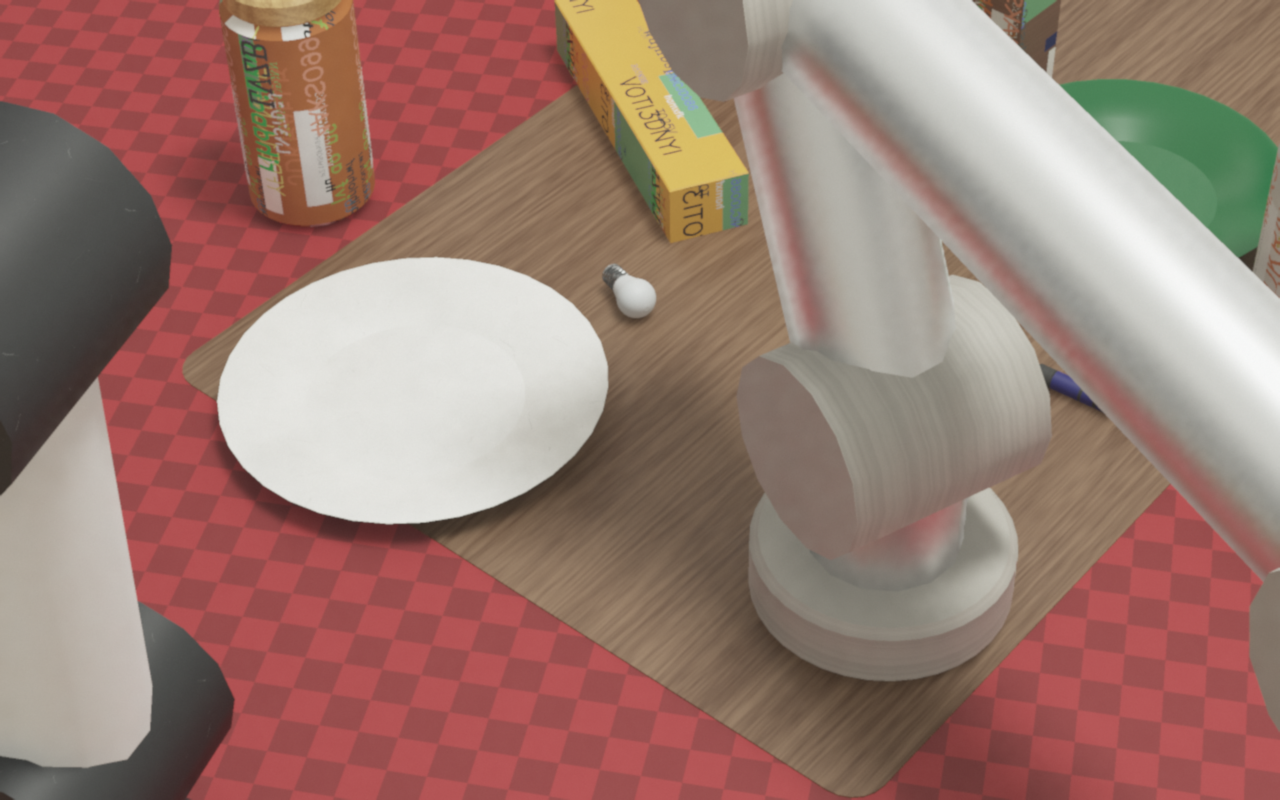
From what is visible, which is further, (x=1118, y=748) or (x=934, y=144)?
(x=1118, y=748)

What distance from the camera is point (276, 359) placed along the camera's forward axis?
3.944ft

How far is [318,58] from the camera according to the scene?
1221mm

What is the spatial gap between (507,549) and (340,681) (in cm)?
10.7

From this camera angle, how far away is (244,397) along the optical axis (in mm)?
1179

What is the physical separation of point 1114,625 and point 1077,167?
1.026ft

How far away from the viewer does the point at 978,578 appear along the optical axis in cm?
105.1

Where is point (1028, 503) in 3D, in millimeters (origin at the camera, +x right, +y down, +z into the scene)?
(187, 50, 1133)

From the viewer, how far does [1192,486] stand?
79.5 cm

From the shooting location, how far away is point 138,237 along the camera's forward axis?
72.1cm

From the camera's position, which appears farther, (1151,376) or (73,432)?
(1151,376)

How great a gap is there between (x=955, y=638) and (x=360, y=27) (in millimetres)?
604

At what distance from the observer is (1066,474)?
1147 mm

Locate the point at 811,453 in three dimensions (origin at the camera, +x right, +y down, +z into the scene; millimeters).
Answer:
(72, 22, 987)

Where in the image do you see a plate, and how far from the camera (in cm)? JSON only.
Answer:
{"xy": [412, 390], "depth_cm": 119.4}

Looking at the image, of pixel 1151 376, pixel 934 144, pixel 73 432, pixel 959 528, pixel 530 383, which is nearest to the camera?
pixel 73 432

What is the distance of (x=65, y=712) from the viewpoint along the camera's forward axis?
2.649ft

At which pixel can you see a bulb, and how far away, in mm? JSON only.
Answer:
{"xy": [630, 292], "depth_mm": 1223}

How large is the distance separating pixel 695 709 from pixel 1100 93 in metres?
0.493
